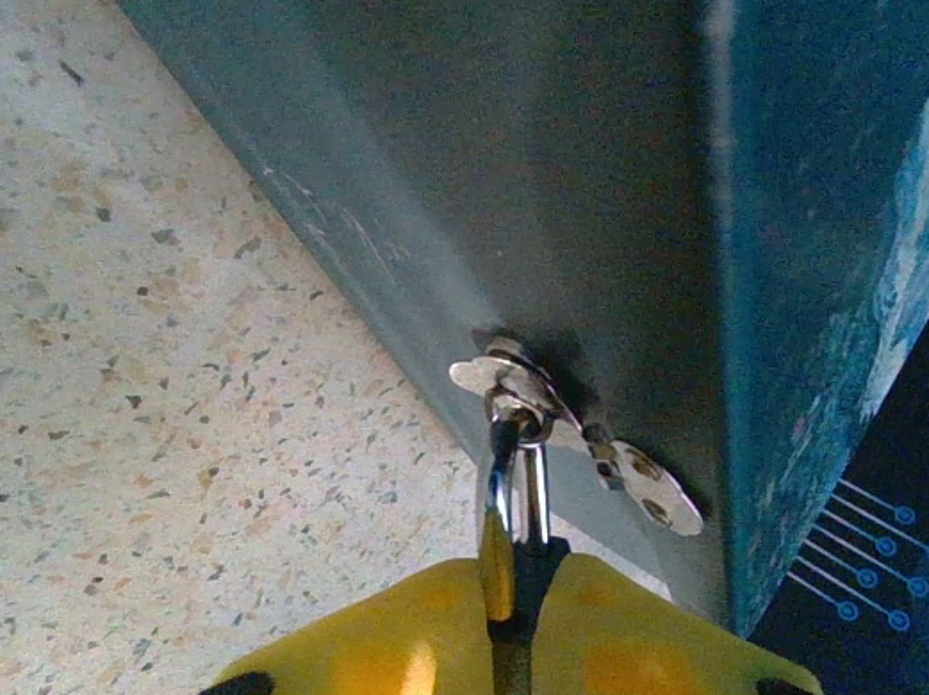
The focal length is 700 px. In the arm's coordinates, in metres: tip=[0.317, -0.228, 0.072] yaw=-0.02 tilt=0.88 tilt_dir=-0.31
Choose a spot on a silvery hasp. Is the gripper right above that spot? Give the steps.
Silvery hasp: at (646, 485)
Going straight down, the gripper lands at: (256, 394)
Error right in the picture ≈ 0.014 m
Error up in the picture ≈ 0.019 m, ignoring height (the point only appears below the landing spot because of the viewpoint)
Picture right, in the arm's axes = (cos(yaw), sin(yaw)) = (cos(-0.02), sin(-0.02)) = (1.000, -0.020)
Picture up, in the arm's axes = (-sin(yaw), cos(yaw)) = (0.020, 1.000)
Move = error right × picture right + error up × picture up = 0.014 × (1.000, -0.020) + 0.019 × (0.020, 1.000) = (0.014, 0.019) m
Goal = tip + move = (0.317, -0.228) + (0.014, 0.019) = (0.331, -0.209) m
Distance to move = √(0.014² + 0.019²) = 0.024 m
Lined up (within 0.02 m)? 0.024 ≥ 0.02, so no
